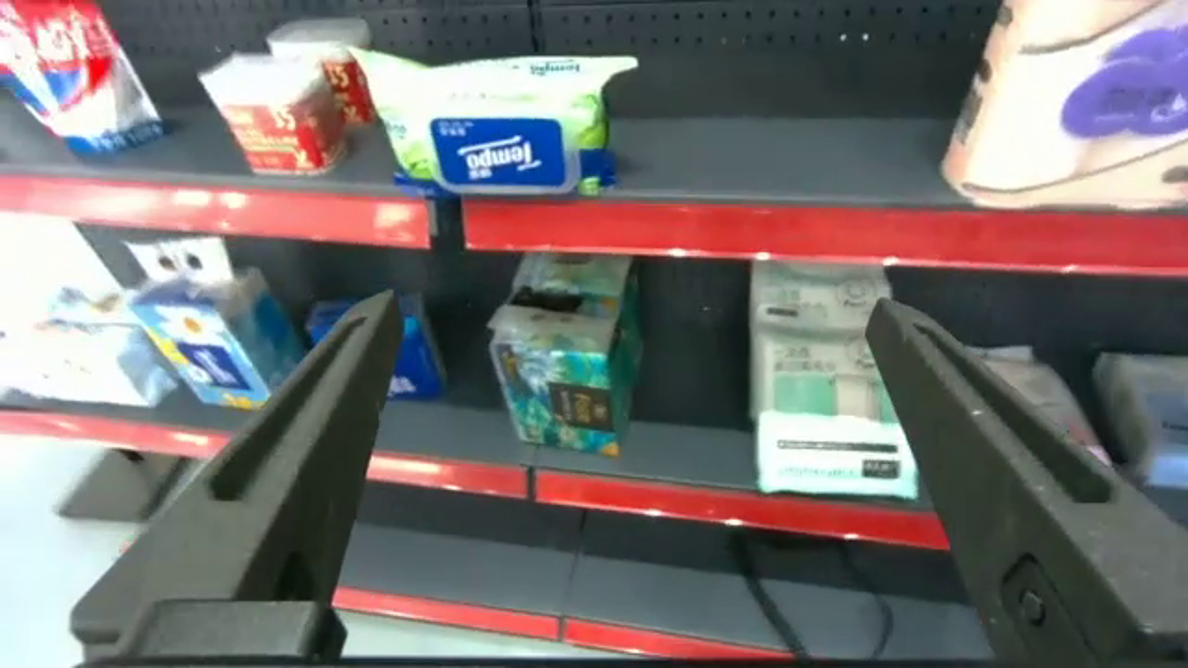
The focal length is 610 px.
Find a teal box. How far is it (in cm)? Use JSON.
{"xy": [219, 331], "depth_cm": 72.8}
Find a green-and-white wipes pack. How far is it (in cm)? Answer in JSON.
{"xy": [492, 121], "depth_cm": 42.6}
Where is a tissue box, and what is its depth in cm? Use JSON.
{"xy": [418, 377], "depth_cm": 81.9}
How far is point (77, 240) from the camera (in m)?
1.05
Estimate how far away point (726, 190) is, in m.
0.46
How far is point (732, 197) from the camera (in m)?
0.46
